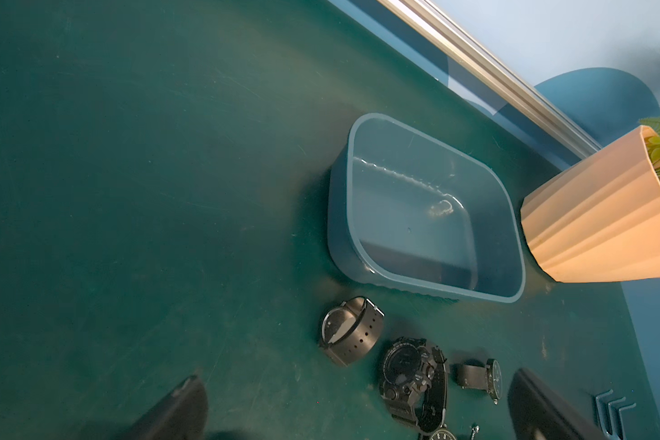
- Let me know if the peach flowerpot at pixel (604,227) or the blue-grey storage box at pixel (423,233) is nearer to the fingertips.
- The blue-grey storage box.
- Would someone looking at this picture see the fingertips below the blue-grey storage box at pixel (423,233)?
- Yes.
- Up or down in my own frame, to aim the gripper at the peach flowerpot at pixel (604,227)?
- Down.
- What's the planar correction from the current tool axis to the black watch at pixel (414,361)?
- 1.9 inches to the right / 5.8 inches down.
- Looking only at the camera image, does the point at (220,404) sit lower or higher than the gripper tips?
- Lower.
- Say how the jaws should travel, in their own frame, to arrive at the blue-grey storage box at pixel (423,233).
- 3.1 inches to the right / 4.4 inches down / 9.5 inches forward.
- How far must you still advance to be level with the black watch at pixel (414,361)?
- Approximately 4.3 inches.
